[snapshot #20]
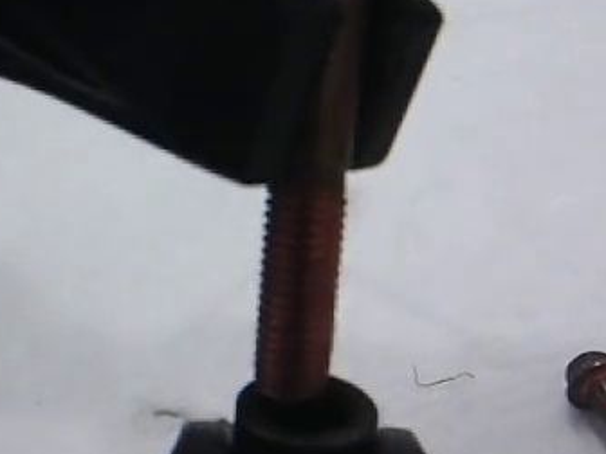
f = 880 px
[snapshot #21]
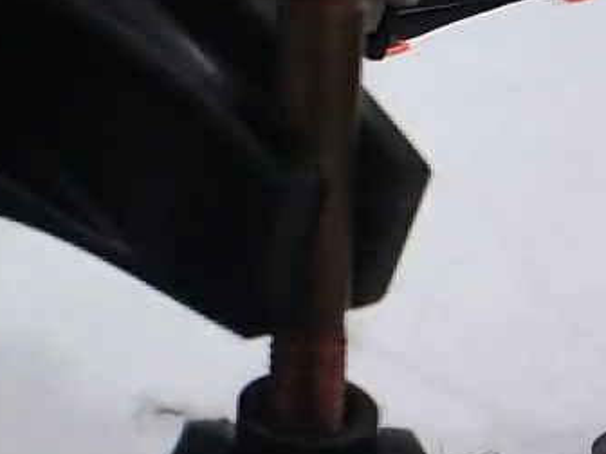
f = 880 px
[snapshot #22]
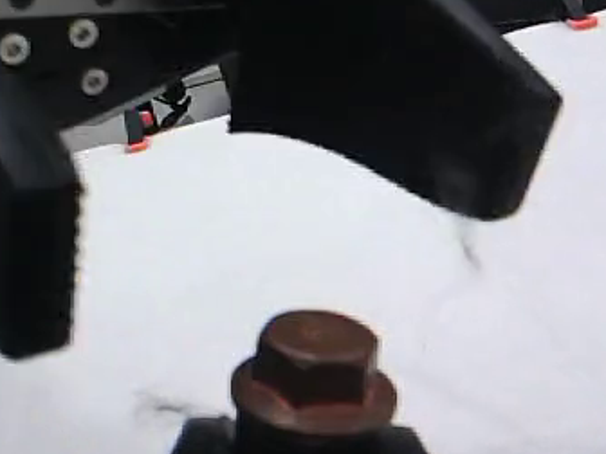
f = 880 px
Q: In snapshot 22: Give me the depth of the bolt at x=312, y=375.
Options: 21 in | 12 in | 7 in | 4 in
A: 4 in
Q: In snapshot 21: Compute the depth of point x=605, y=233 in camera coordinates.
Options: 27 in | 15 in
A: 15 in
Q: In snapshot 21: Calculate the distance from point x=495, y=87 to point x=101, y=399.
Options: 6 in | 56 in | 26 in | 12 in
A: 12 in
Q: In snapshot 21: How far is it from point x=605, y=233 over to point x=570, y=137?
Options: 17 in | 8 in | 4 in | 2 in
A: 4 in
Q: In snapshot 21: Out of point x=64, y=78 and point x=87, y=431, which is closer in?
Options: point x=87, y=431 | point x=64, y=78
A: point x=64, y=78
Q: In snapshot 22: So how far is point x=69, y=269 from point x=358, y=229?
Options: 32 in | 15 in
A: 15 in
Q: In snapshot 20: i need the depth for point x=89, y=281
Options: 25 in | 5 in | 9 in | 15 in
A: 15 in
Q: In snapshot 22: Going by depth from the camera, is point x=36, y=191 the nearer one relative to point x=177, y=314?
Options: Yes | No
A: Yes
